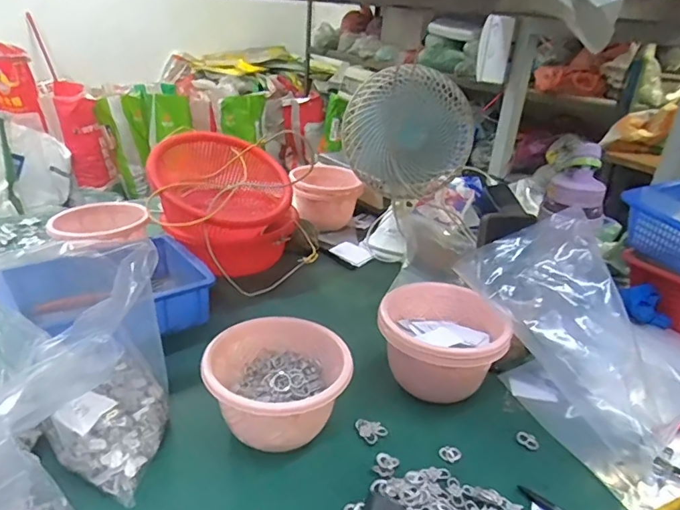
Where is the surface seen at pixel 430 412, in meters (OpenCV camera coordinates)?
(0.105, 0.184, 0.593)

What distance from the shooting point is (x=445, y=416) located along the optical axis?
1.946 ft

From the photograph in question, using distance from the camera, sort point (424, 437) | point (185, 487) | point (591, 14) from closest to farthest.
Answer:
point (591, 14) → point (185, 487) → point (424, 437)

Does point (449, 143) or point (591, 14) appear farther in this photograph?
point (449, 143)

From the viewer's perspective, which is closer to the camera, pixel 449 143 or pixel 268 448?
pixel 268 448

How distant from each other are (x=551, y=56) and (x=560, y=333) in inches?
85.47

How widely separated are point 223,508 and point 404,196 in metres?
0.588

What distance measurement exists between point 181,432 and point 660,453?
0.513 m

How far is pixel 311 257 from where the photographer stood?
0.827m

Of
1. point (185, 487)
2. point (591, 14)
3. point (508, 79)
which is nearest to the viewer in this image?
point (591, 14)

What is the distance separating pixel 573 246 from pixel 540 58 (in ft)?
6.908

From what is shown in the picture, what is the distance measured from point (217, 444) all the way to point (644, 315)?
25.35 inches

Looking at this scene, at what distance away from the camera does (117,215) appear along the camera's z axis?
85.4cm

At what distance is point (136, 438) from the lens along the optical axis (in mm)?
488

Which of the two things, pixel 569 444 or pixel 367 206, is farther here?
pixel 367 206

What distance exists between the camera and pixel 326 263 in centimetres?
90.4

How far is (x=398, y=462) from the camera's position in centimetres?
51.9

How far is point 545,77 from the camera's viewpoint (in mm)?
2359

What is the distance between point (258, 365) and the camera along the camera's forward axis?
1.900 feet

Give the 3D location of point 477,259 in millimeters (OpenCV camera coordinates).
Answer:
(163, 5, 606)

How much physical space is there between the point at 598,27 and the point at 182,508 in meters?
0.556

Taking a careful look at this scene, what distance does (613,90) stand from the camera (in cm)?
233.9

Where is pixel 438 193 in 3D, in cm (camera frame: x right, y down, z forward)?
(19.0, -11.9, 98.3)
